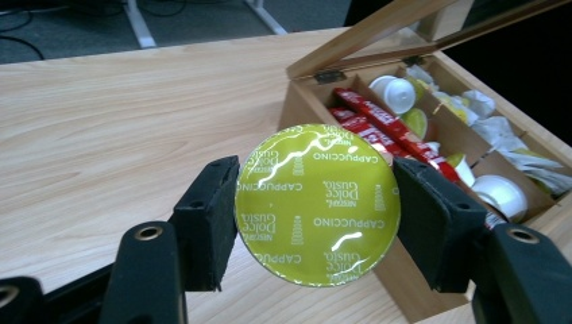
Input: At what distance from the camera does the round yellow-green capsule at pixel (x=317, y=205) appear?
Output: Roughly 3.2 in from the viewpoint.
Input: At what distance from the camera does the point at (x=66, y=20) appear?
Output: Roughly 55.5 in from the viewpoint.
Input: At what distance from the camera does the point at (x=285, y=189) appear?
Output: Roughly 3.2 in from the viewpoint.
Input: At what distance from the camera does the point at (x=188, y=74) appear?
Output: Roughly 14.7 in from the viewpoint.
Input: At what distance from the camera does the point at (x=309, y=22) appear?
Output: Roughly 76.4 in from the viewpoint.
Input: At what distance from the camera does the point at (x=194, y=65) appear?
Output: Roughly 15.2 in from the viewpoint.
